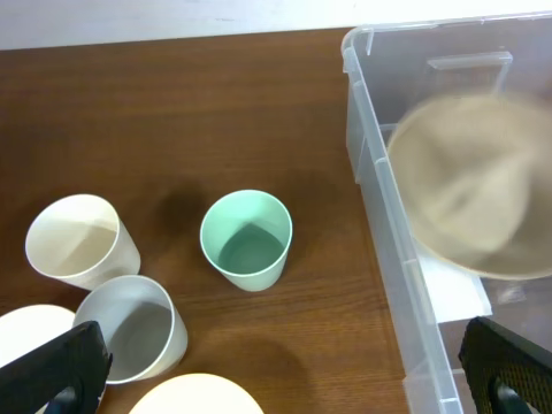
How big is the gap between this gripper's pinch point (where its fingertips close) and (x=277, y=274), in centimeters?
25.9

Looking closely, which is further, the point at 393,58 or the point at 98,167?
the point at 98,167

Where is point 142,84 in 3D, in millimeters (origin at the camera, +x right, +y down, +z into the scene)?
(-186, -170, 524)

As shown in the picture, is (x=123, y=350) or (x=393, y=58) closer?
(x=123, y=350)

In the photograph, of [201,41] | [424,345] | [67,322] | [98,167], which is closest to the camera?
[424,345]

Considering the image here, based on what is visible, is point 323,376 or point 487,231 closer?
point 323,376

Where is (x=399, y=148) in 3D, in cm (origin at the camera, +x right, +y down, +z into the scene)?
(12.3, -5.8, 36.7)

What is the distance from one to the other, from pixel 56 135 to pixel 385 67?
1.347 feet

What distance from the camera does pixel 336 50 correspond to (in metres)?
0.544

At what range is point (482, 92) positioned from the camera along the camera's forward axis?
419mm

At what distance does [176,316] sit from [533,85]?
1.494ft

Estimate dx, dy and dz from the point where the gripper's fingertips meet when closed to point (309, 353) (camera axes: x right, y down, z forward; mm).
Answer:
(29, 101, 248)

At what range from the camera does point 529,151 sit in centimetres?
37.7

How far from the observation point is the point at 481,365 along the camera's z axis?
0.281 feet

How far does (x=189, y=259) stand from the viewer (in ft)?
1.291

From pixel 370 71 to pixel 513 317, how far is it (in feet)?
0.924

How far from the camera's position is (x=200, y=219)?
16.40 inches

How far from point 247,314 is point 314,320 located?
6.5 cm

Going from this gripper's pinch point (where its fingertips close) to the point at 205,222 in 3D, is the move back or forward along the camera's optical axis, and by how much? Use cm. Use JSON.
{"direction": "forward", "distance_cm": 22.2}

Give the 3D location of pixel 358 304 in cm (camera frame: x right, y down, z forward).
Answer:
(8.1, 9.5, 36.3)

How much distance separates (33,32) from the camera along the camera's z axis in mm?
553

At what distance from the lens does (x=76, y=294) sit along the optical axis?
14.97 inches

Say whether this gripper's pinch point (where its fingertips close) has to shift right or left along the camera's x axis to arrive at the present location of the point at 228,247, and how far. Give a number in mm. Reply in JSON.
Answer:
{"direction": "left", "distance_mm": 50}

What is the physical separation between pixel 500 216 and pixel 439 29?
7.61 inches

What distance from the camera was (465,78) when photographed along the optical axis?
0.402 meters

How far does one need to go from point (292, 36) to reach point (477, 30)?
0.281 meters

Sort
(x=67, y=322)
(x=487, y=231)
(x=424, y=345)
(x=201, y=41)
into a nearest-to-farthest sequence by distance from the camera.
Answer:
(x=424, y=345) → (x=67, y=322) → (x=487, y=231) → (x=201, y=41)
